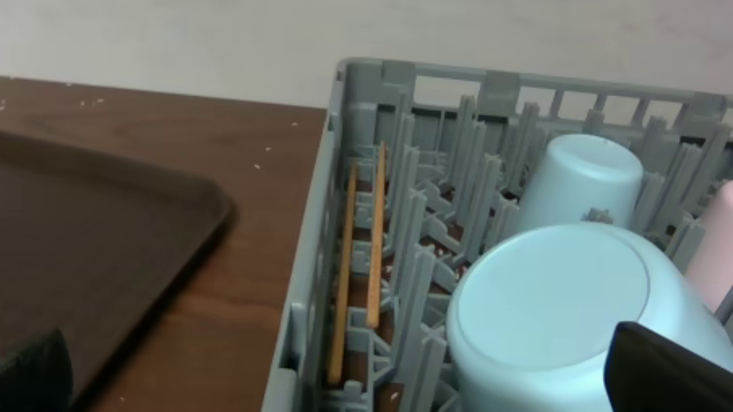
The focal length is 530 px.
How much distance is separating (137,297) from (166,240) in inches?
2.36

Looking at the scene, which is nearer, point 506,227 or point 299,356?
point 299,356

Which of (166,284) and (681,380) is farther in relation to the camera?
(166,284)

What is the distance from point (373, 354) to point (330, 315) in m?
0.04

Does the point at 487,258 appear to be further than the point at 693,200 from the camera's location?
No

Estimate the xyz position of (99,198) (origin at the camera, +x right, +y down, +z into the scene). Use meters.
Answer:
(-0.217, -0.006, 0.415)

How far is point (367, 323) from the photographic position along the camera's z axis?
30.9 centimetres

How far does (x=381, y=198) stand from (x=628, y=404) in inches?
13.29

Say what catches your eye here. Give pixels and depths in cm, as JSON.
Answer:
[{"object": "bowl", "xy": [571, 334], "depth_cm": 21.3}]

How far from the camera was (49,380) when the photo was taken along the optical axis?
8.6cm

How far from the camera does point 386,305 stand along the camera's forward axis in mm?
331

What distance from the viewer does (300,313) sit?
20.5 centimetres

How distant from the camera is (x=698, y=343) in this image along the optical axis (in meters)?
0.20

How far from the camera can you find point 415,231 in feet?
1.01

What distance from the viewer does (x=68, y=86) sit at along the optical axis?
0.60 metres

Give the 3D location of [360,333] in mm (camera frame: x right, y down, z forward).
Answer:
(-4, 72, 302)

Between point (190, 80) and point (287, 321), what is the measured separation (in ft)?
1.58

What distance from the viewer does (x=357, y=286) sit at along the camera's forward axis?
352 mm
